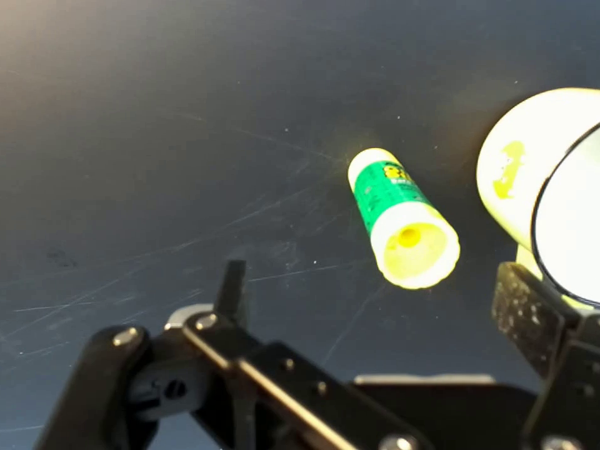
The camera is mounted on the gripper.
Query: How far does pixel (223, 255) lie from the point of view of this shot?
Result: Approx. 29.8 centimeters.
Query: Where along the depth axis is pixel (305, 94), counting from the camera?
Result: Approx. 26.1 centimeters.
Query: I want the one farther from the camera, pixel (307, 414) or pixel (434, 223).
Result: Pixel (434, 223).
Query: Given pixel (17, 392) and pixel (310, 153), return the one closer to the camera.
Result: Pixel (310, 153).
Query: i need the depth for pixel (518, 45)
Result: Approx. 25.2 centimeters.
